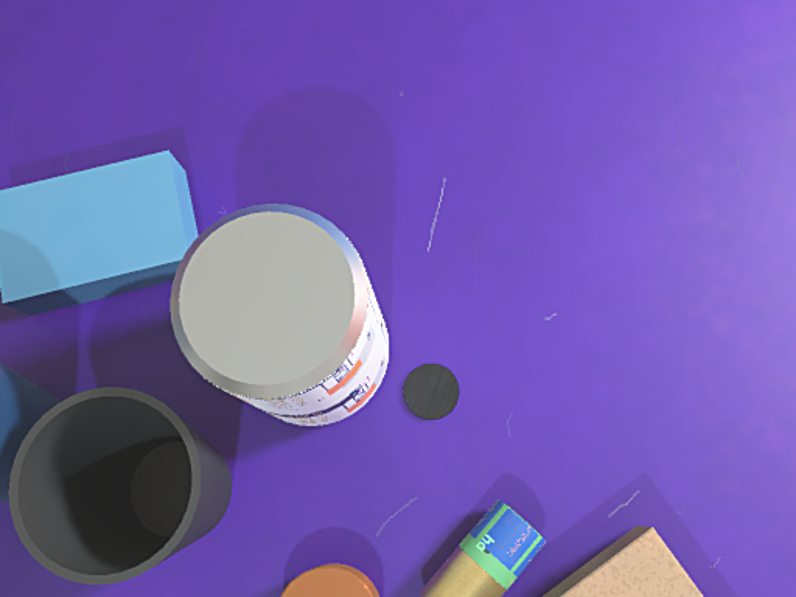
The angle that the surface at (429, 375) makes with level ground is 0°.
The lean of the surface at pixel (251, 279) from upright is 90°.
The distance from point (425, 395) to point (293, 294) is 128 millimeters.
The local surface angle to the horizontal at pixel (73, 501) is 84°.
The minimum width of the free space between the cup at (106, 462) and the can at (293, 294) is 17 millimeters.
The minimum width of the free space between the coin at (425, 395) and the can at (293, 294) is 10 millimeters.
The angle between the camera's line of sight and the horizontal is 78°.
